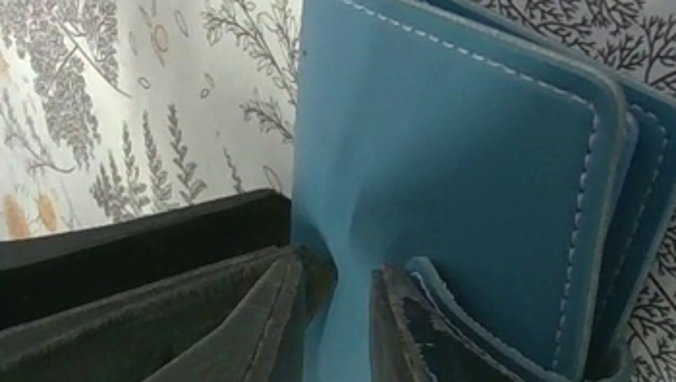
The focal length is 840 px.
farther one between the point at x=196, y=14 and the point at x=2, y=87: The point at x=2, y=87
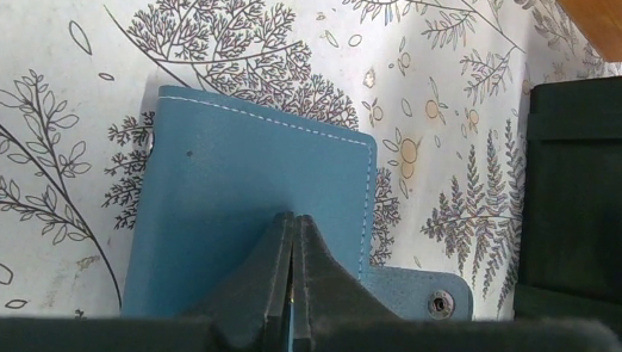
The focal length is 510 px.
farther one between the point at x=275, y=7 and the point at x=485, y=147: The point at x=485, y=147
